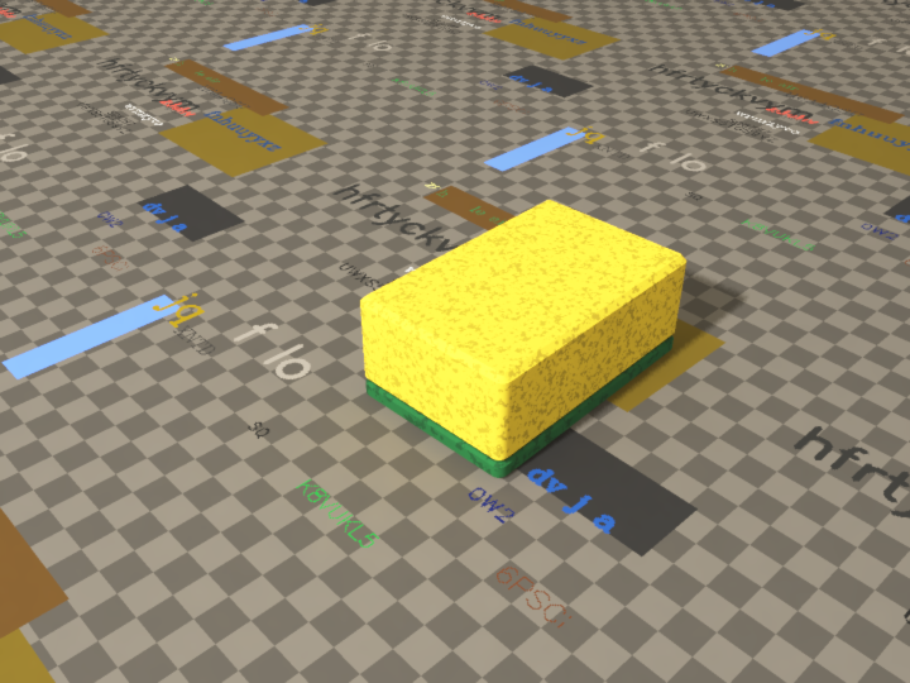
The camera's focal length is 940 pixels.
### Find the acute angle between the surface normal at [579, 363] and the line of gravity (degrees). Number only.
90

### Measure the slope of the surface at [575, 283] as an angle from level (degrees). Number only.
0

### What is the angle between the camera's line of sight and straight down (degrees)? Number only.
54

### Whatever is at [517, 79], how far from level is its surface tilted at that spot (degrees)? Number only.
0

